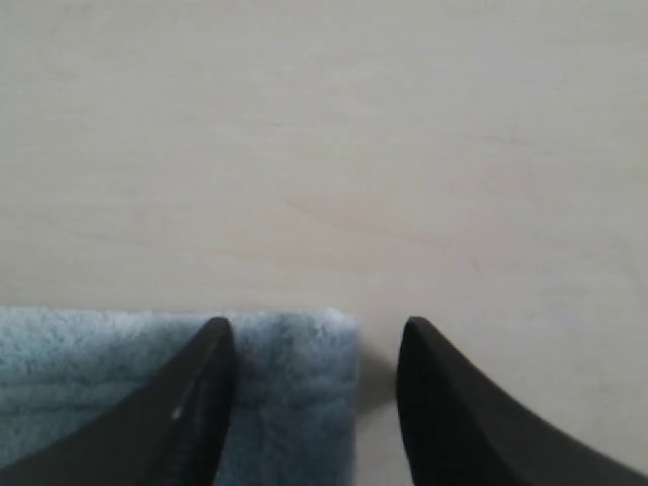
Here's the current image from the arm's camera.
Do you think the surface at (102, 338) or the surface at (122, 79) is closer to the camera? Looking at the surface at (102, 338) and the surface at (122, 79), what sits nearer the lens is the surface at (102, 338).
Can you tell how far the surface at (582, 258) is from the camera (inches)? The surface at (582, 258) is at a depth of 5.0 inches.
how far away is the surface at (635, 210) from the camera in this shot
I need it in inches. The surface at (635, 210) is at a depth of 5.1 inches.
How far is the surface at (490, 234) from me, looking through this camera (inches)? The camera is separated from the surface at (490, 234) by 5.0 inches.
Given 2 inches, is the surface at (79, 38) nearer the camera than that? No
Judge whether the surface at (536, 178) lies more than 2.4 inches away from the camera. Yes
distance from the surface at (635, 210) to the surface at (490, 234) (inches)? The surface at (635, 210) and the surface at (490, 234) are 1.5 inches apart.
